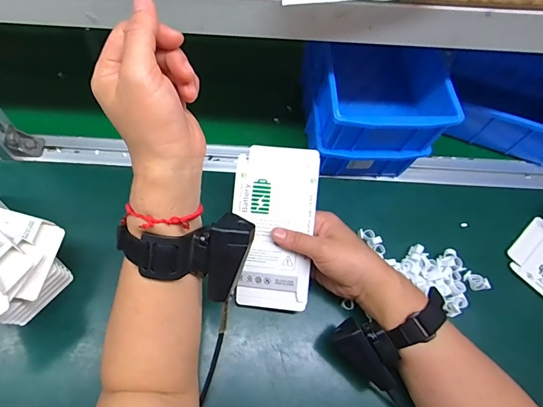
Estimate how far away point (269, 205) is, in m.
0.401
